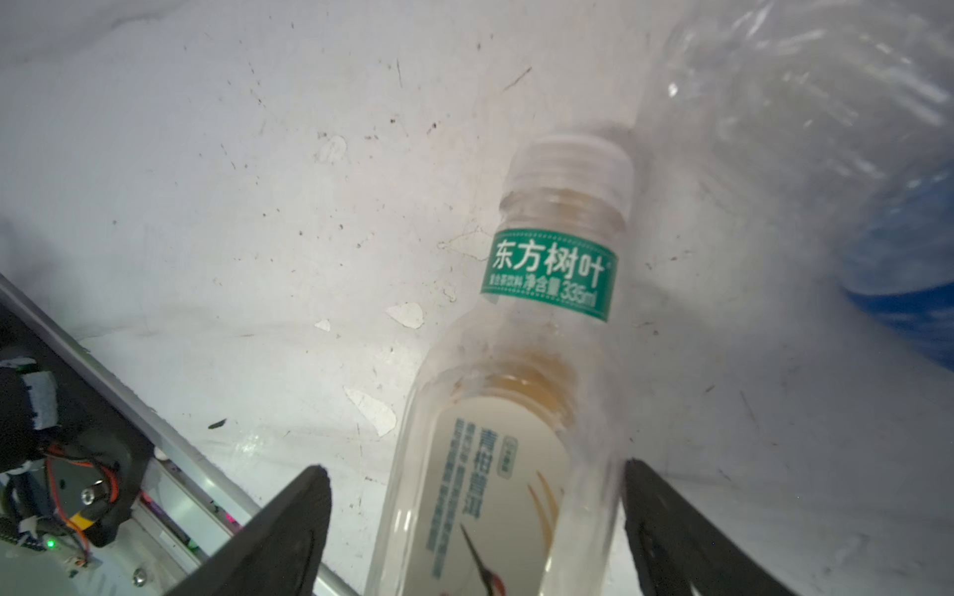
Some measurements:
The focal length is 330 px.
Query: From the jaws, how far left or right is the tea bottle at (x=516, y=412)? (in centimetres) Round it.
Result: right by 1cm
